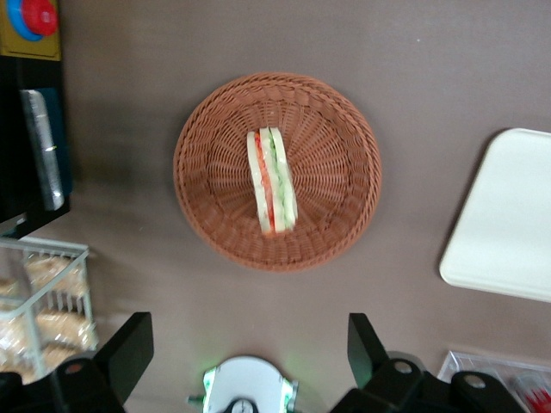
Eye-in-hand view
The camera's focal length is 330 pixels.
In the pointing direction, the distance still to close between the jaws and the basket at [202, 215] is 36.0 centimetres.
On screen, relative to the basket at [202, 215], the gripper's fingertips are lower.
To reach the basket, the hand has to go left.
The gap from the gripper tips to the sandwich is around 28.9 centimetres.
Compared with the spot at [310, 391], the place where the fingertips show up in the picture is higher.
